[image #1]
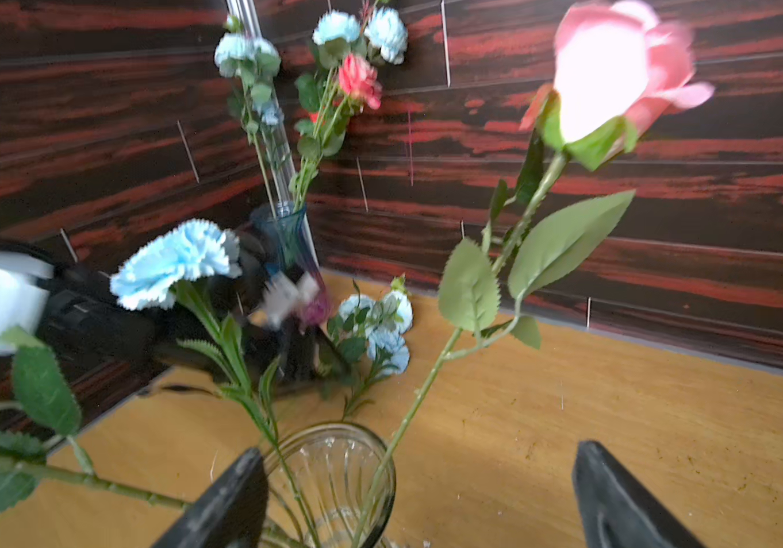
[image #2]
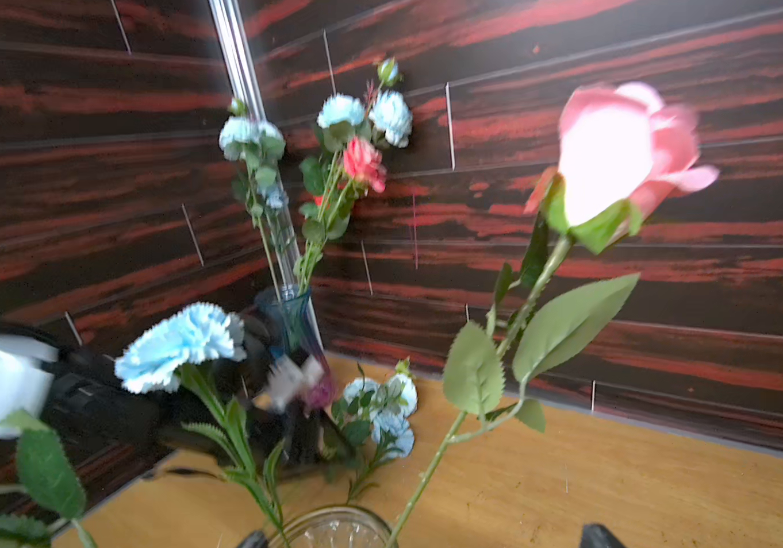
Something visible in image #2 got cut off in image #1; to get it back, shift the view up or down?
up

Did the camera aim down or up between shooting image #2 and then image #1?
down

